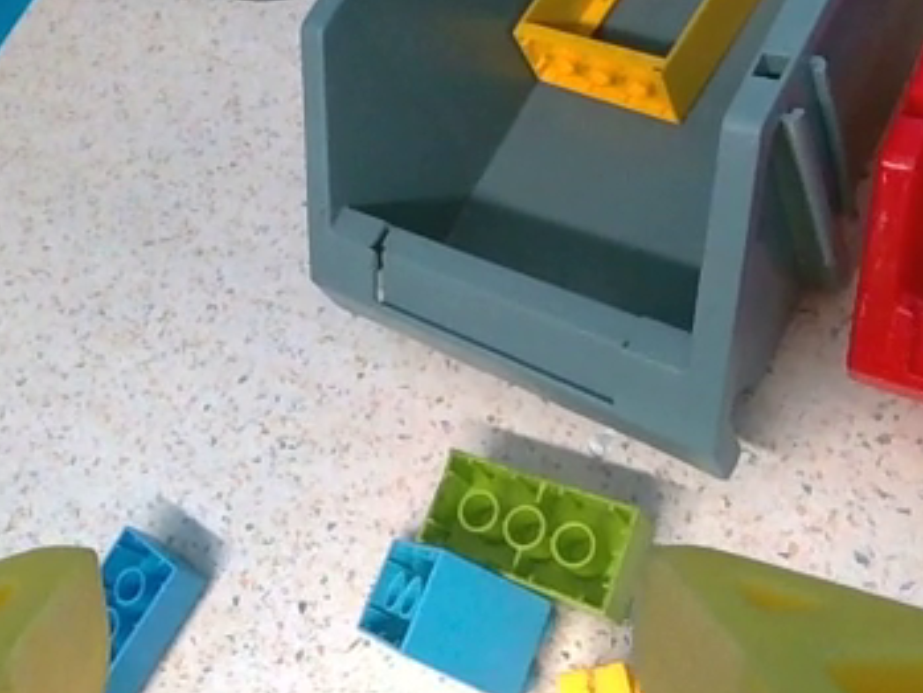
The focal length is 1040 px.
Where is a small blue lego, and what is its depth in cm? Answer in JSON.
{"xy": [440, 607], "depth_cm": 29.7}
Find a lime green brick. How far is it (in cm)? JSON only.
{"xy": [569, 546], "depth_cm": 30.8}
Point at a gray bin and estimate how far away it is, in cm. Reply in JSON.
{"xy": [609, 257], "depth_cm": 36.5}
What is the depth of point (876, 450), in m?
0.30
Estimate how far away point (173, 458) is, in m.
0.42
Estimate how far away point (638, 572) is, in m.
0.30
